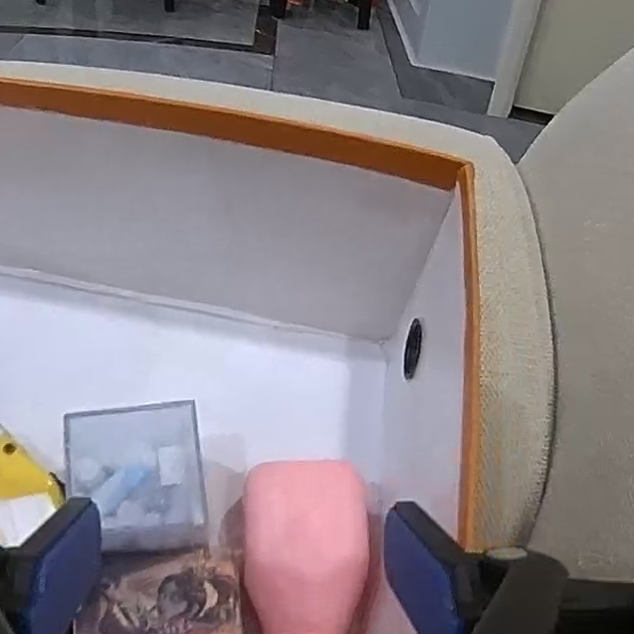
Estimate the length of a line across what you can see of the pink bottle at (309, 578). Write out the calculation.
Physical size ≈ 4.0 cm
Opposite edges: (245, 578), (366, 578)
Size in pixels = 366 − 245 = 121 px
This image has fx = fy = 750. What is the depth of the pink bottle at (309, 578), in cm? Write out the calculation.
Distance from the camera = focal length × physical size ÷ size in pixels = 750 × 4.0 ÷ 121 = 24.8 cm
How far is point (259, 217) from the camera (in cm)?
27.1
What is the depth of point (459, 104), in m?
1.711
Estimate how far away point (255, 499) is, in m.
0.243
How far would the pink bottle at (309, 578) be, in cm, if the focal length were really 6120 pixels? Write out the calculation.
Distance from the camera = focal length × physical size ÷ size in pixels = 6120 × 4.0 ÷ 121 = 202.3 cm
